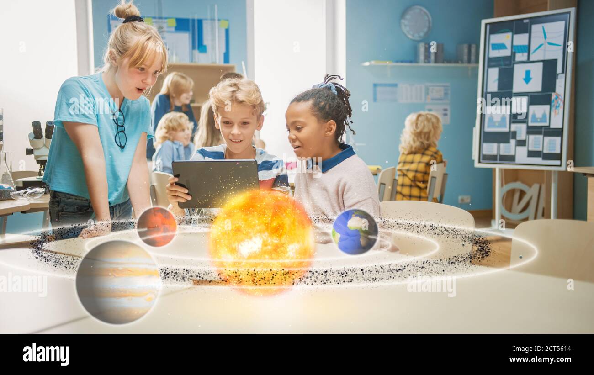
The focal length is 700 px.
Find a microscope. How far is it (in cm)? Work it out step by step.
Pixel: (40, 144)
Edge pixels: (39, 175), (40, 123)
Apparent span = sqrt((40 - 39)^2 + (175 - 123)^2) = 52 px
Real span: about 27.8 cm
Distance = focal length * real span / apparent span = 700 * 27.8 / 52 = 374.2 cm
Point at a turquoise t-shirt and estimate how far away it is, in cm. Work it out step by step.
Pixel: (101, 115)
Edge pixels: (82, 196), (101, 73)
Apparent span = sqrt((101 - 82)^2 + (196 - 73)^2) = 124 px
Real span: about 40.5 cm
Distance = focal length * real span / apparent span = 700 * 40.5 / 124 = 228.6 cm
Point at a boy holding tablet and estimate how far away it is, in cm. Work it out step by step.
Pixel: (236, 136)
Edge pixels: (183, 214), (255, 83)
Apparent span = sqrt((255 - 183)^2 + (214 - 83)^2) = 149 px
Real span: about 44.4 cm
Distance = focal length * real span / apparent span = 700 * 44.4 / 149 = 208.6 cm
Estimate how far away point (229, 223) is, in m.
1.426
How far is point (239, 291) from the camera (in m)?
1.534
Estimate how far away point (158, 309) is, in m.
1.526
